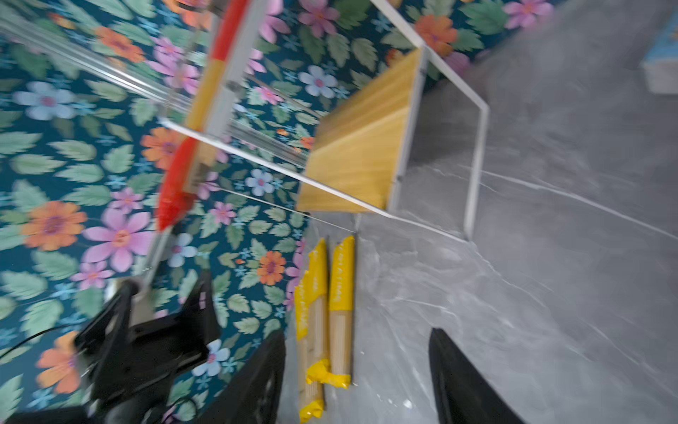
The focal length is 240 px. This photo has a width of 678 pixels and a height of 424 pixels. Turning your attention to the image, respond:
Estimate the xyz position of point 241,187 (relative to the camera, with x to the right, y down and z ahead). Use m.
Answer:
(-0.377, -0.055, 0.790)

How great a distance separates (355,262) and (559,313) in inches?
14.39

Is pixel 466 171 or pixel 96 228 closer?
pixel 466 171

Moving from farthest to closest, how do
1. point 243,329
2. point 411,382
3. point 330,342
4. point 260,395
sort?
point 243,329 → point 330,342 → point 411,382 → point 260,395

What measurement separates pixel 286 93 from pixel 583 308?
67.0 centimetres

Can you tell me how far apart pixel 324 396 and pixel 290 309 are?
357 millimetres

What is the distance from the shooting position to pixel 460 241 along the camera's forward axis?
1.150ft

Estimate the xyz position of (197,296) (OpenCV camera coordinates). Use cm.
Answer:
(-19.4, 10.6, 29.1)

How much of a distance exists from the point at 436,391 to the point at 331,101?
2.097 ft

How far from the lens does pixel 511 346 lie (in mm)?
265

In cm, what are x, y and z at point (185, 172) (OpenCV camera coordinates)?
(-18.2, -3.2, 25.4)

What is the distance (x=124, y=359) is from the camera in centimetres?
21.9

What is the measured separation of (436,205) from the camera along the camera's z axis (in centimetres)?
40.4

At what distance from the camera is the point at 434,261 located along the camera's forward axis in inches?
14.80

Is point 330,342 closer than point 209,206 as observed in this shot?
Yes

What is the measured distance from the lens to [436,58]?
0.30 metres

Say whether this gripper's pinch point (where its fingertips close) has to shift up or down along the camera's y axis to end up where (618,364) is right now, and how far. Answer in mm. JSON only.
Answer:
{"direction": "down", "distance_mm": 78}

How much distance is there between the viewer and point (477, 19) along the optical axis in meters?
0.39

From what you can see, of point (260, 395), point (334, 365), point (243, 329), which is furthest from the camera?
point (243, 329)

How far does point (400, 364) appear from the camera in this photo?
373 millimetres

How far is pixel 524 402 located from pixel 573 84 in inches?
13.56

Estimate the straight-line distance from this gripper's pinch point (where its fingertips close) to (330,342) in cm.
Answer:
45.6

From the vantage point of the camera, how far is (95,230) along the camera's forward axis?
577 millimetres

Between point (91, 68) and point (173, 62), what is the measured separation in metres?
0.23

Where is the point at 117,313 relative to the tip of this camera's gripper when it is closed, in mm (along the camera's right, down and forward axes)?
(-221, 45, 127)

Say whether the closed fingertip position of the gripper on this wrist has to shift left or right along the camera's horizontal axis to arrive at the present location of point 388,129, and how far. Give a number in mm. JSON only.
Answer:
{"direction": "right", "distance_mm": 44}

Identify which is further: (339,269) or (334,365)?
(339,269)
